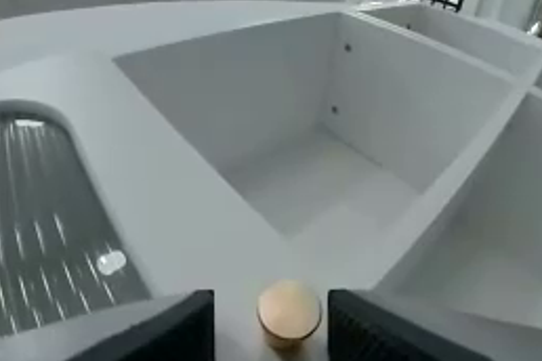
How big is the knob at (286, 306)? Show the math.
True size ≈ 1.8 cm
Edges: (275, 284), (304, 341)
Size in the image = √((304 - 275)² + (341 - 284)²) = 64 px
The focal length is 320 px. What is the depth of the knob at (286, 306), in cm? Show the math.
Distance from the camera = focal length · true size / size in the image = 320 · 1.8 / 64 = 9.0 cm
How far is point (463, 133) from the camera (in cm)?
43.4
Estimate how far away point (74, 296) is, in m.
0.118
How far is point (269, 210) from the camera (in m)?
0.480
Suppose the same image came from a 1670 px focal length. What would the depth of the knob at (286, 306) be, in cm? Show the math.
Distance from the camera = focal length · true size / size in the image = 1670 · 1.8 / 64 = 47.0 cm
